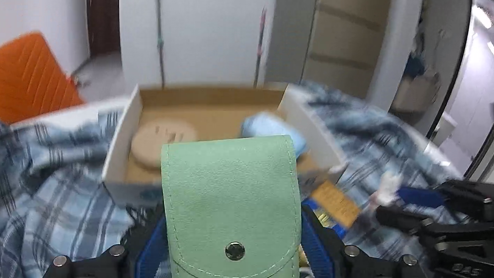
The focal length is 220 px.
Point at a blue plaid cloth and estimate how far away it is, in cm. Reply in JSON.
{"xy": [60, 206], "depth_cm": 16.0}
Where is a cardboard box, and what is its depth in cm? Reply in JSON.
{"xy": [217, 111], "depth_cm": 32.9}
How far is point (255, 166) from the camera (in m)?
0.11
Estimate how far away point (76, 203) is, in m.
0.17
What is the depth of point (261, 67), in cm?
140.8
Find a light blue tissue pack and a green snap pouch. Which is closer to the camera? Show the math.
Light blue tissue pack: at (262, 124), depth ≈ 26.5 cm
Green snap pouch: at (231, 196), depth ≈ 10.3 cm
Compare the depths: 10.3 < 26.5
Answer: green snap pouch
